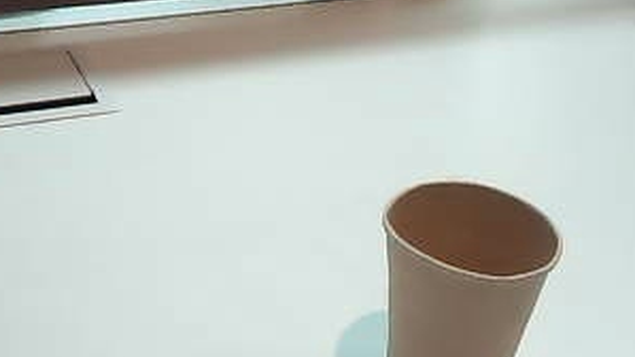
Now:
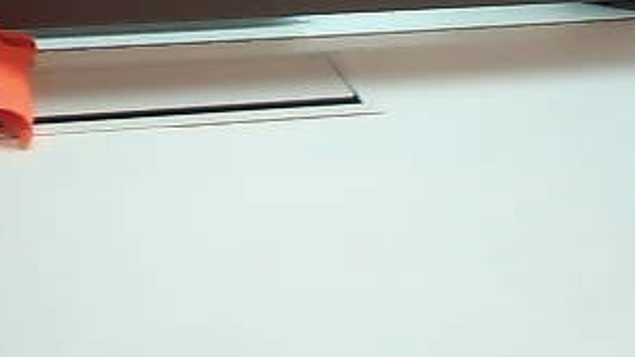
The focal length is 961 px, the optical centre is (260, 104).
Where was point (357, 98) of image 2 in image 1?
[94, 97]
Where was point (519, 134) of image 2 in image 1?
[237, 128]
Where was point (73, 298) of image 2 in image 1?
out of view
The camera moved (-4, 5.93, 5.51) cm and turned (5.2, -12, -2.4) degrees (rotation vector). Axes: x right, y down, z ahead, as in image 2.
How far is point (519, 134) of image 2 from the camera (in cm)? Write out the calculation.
Match in image 1: (237, 128)
Lens distortion: small
Corrected for the turn = (237, 128) rotated by (-5.2, 12, 2.4) degrees = (438, 220)
Parallax in y = 220 − 134 = 86 px
Pixels from centre = 220 − 104 = 116 px
Depth = (focal length × move down − pixels from centre × move ahead) ÷ parallax = (961 × 5.93 − 116 × 5.51) ÷ 86 = (5698.73 − 639.16) ÷ 86 = 5059.57 ÷ 86 = 58.8 cm
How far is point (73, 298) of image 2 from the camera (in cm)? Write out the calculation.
Match in image 1: out of view, so can't triangulate
Estimated depth ≈ 42.9 cm
